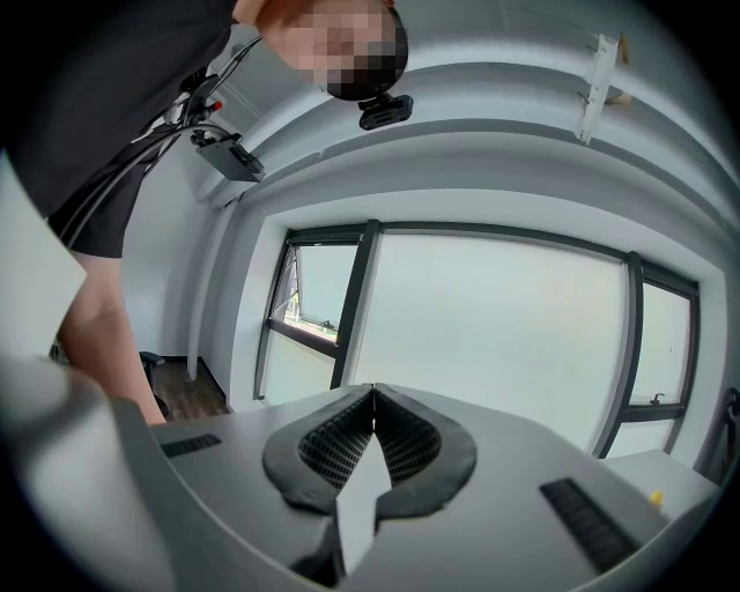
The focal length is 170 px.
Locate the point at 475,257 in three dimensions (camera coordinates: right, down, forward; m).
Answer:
(0.554, -0.213, 0.852)

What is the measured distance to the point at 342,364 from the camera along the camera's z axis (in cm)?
101.7

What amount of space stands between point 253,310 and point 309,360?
2.105 feet

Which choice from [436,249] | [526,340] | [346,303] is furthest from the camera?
[346,303]

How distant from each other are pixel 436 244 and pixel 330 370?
1076mm

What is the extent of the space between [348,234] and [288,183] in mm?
628

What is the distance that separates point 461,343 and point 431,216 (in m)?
0.693

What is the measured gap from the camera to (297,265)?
1.536 metres

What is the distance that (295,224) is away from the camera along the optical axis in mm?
1330

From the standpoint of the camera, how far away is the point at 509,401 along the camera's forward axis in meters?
0.663

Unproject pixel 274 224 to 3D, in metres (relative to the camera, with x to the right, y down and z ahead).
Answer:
(-0.838, -0.613, 1.313)

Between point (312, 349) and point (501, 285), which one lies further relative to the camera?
point (312, 349)

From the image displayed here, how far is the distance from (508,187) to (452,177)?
230mm

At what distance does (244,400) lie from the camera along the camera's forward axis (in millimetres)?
1319

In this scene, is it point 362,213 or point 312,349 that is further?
point 312,349

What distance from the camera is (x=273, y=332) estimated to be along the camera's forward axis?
1.448 metres

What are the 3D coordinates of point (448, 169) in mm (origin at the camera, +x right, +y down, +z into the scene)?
(327, -556, 629)

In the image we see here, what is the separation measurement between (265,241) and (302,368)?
3.545 feet

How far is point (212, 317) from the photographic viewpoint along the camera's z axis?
1.497 meters

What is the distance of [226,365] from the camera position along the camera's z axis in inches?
49.02

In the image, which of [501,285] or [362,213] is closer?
[501,285]

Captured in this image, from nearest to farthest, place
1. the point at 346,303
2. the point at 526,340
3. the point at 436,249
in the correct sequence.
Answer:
the point at 526,340 < the point at 436,249 < the point at 346,303

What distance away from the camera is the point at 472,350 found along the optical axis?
794 mm
